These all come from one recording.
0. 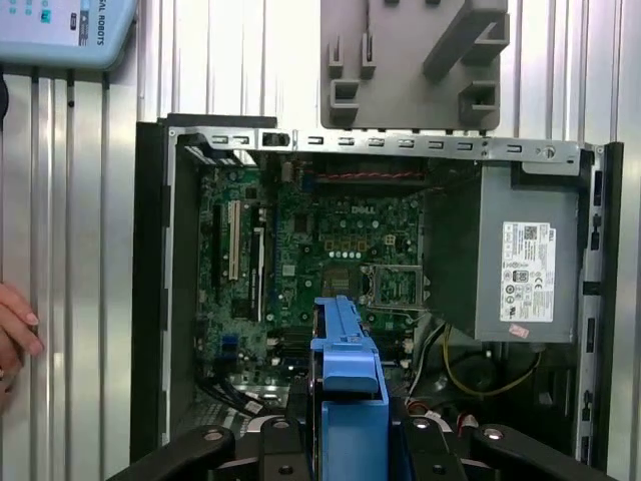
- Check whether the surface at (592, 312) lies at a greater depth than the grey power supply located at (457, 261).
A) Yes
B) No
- B
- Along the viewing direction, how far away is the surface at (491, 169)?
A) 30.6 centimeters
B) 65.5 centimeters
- A
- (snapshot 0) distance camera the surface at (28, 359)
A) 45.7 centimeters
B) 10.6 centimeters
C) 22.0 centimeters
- A
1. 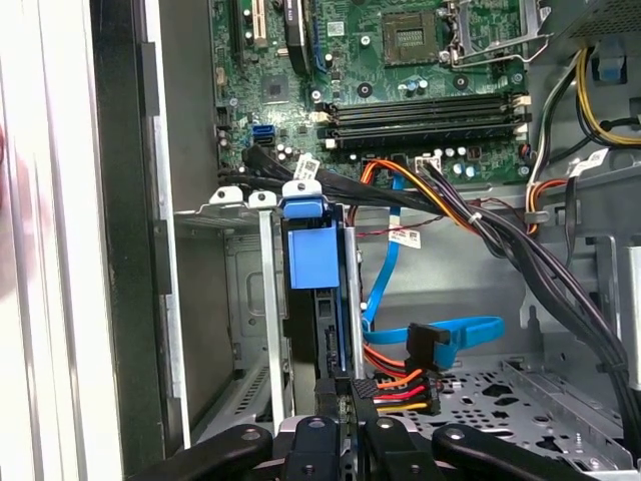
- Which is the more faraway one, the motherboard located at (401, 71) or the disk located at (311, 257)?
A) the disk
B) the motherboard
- B
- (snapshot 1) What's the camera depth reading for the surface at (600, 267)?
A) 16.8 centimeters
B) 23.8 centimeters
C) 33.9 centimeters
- B
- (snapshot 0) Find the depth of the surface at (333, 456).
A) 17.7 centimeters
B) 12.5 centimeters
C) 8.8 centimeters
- B
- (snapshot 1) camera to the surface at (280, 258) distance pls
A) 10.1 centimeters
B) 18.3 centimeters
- B
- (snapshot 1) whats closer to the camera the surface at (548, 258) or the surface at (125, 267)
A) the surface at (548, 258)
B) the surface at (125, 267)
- B
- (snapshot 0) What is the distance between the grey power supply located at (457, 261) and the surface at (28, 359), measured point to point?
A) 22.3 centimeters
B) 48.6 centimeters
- B
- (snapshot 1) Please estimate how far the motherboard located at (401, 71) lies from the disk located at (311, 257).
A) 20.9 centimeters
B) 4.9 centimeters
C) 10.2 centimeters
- A
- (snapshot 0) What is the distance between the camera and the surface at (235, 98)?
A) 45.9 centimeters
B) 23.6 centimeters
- A
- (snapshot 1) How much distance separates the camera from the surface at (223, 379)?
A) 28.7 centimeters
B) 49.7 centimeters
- A
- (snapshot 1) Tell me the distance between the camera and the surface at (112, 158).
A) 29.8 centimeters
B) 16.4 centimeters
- B
